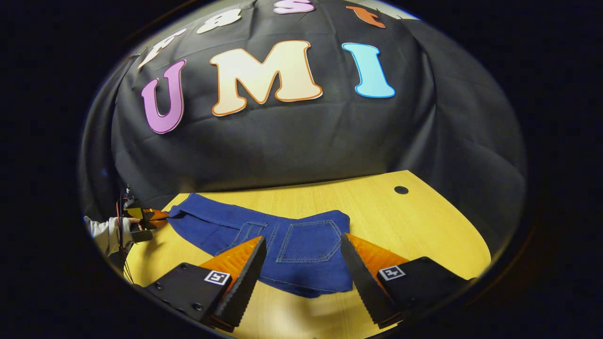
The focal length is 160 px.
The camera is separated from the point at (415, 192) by 434 mm.
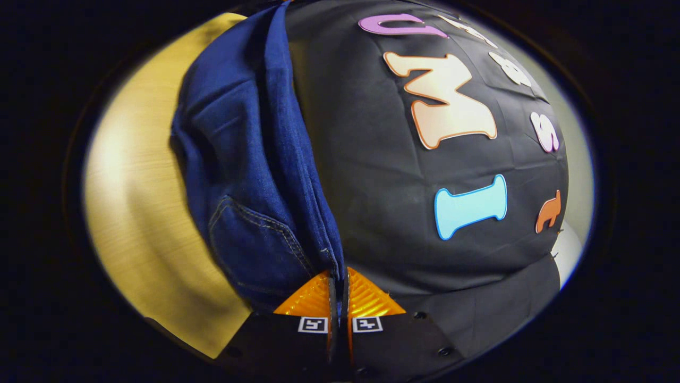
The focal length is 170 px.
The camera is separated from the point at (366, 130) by 466 mm.
